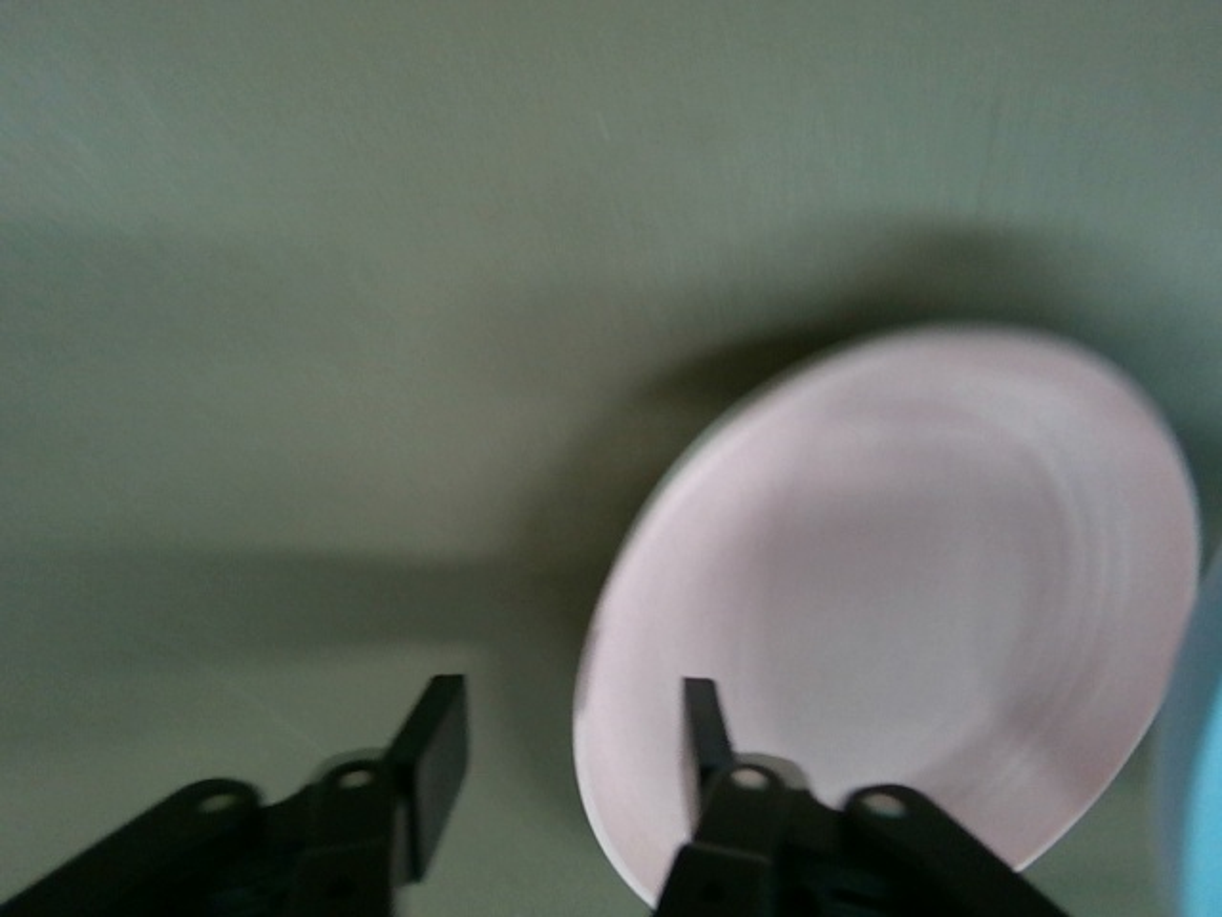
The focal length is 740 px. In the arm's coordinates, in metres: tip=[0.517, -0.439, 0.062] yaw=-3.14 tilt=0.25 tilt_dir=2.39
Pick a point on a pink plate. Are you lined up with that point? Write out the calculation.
Pink plate: pixel (923, 558)
Going straight down, the gripper lands at: (545, 625)
Gap right in the image ≈ 0.111 m
Gap up in the image ≈ 0.018 m
Image right, in the arm's axes = (cos(yaw), sin(yaw)) = (cos(-3.14), sin(-3.14)) = (-1.000, -0.002)
Image up, in the arm's axes = (-sin(yaw), cos(yaw)) = (0.002, -1.000)
Move = gap right × image right + gap up × image up = 0.111 × (-1.000, -0.002) + 0.018 × (0.002, -1.000) = (-0.111, -0.018) m
Target = tip + move = (0.517, -0.439) + (-0.111, -0.018) = (0.406, -0.457) m
Length of the move = √((-0.111)² + (-0.018)²) = 0.112 m
Lined up (within 0.02 m)? 0.112 ≥ 0.02, so no
